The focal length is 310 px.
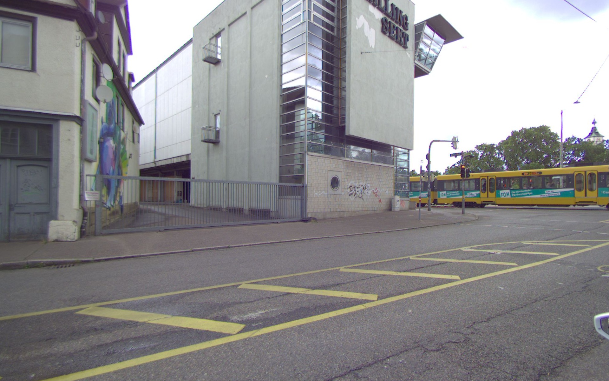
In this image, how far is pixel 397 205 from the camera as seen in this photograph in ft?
78.3

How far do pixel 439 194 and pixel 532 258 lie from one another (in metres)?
29.1

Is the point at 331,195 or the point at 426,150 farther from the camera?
the point at 426,150

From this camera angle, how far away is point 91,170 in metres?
11.7

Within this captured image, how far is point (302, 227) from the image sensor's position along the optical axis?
13.3 meters

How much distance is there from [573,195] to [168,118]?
39548mm

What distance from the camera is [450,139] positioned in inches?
1187

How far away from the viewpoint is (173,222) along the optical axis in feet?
46.1

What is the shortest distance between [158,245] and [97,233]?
3128 mm

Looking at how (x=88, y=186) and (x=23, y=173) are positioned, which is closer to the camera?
(x=23, y=173)

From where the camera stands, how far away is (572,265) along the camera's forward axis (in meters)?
6.32

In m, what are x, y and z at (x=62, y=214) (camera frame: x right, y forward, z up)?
(-7.33, 9.38, -0.62)

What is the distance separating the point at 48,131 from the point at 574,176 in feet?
112

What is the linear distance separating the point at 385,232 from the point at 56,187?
10866 mm

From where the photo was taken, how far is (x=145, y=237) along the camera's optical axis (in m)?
9.98

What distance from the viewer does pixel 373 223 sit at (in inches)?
591

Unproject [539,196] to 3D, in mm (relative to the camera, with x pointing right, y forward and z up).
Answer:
(20543, 27581, -281)

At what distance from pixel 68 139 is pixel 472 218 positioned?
17.9m

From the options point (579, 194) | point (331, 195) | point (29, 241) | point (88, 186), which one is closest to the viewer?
point (29, 241)

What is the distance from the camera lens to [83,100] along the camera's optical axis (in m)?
10.2

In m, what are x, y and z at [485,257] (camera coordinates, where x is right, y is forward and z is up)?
(4.07, 7.10, -1.40)

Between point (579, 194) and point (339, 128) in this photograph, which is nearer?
point (339, 128)

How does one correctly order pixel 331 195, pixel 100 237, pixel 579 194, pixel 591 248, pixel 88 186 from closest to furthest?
pixel 591 248, pixel 100 237, pixel 88 186, pixel 331 195, pixel 579 194
